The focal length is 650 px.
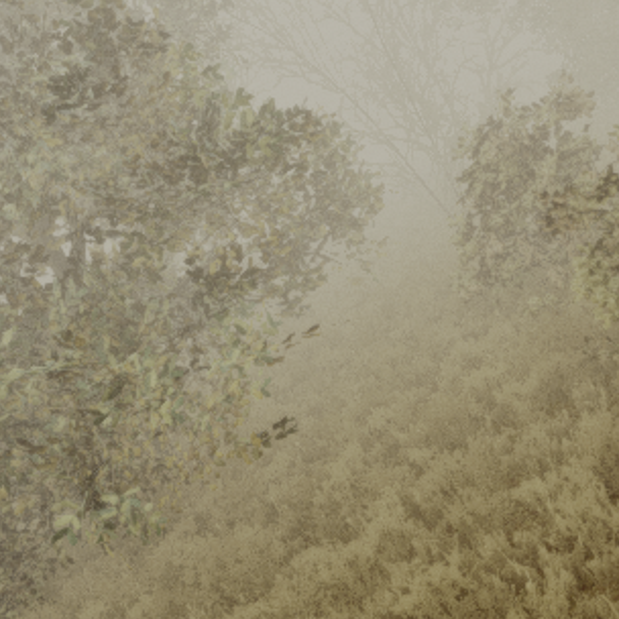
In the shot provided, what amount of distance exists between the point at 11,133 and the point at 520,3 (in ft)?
56.3

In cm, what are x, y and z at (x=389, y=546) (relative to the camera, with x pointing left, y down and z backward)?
(-77, 220, -609)

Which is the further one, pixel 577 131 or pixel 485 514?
pixel 577 131

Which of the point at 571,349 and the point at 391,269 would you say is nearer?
the point at 571,349

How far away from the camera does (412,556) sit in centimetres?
621

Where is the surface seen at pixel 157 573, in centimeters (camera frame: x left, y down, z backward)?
(178, 313, -799)

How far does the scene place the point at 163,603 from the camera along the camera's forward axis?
707 centimetres

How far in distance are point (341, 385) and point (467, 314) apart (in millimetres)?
2678

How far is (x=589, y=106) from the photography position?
395 inches

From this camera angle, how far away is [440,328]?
11.7m

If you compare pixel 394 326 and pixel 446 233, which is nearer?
pixel 394 326

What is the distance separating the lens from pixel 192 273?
759cm

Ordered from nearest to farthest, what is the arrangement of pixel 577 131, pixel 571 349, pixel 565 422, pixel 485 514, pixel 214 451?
1. pixel 485 514
2. pixel 565 422
3. pixel 214 451
4. pixel 571 349
5. pixel 577 131

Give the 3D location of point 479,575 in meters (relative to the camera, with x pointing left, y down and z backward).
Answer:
(-1.41, 2.17, -5.32)

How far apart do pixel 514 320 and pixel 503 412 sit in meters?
2.41

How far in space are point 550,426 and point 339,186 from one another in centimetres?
698

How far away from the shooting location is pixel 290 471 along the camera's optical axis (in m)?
8.92

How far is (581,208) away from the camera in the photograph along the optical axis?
6444mm

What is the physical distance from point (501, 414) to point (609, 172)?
326 centimetres

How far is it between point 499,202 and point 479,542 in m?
5.93

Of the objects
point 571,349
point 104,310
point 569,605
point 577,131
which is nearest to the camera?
point 569,605

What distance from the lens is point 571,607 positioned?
4864mm

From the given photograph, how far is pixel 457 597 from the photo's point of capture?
209 inches
